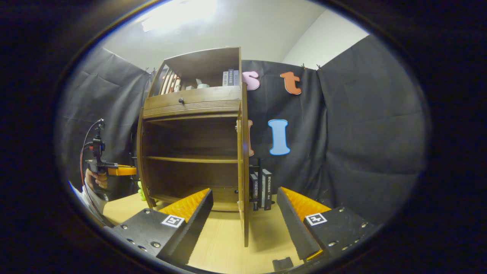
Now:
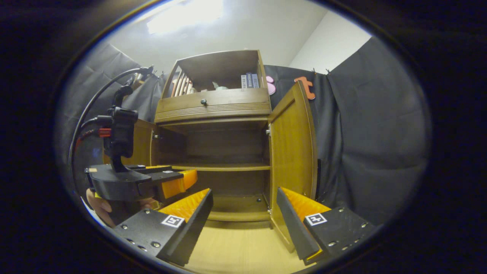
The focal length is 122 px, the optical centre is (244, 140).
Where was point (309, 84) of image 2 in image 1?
[296, 79]
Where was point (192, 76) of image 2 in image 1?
[179, 72]
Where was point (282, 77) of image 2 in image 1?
[268, 72]
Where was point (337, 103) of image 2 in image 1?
[324, 99]
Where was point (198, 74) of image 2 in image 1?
[184, 71]
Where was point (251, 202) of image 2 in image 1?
[228, 193]
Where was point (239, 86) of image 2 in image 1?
[220, 82]
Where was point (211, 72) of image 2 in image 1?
[196, 69]
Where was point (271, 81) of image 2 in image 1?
[255, 76]
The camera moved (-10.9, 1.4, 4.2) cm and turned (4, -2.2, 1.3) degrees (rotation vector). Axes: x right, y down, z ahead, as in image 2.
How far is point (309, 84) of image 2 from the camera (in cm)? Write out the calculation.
In image 1: (296, 79)
Lens distortion: too large to triangulate
Estimated depth ~ 96.3 cm
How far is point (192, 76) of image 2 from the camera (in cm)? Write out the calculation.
In image 1: (179, 72)
Lens distortion: too large to triangulate
Estimated depth ~ 82.7 cm
